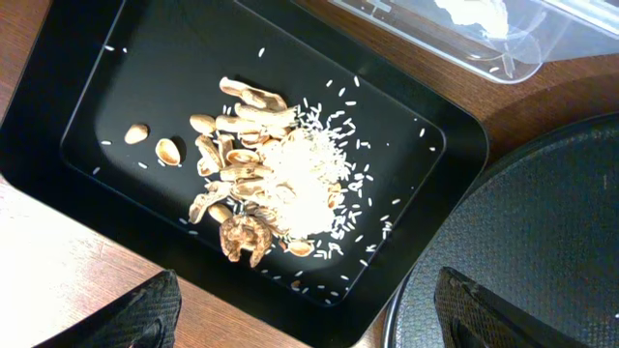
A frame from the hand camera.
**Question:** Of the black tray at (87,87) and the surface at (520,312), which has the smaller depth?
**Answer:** The surface at (520,312)

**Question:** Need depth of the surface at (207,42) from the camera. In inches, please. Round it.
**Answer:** About 9 inches

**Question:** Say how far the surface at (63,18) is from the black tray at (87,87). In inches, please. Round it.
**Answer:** About 2 inches

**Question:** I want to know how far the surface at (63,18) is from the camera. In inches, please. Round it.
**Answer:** About 7 inches

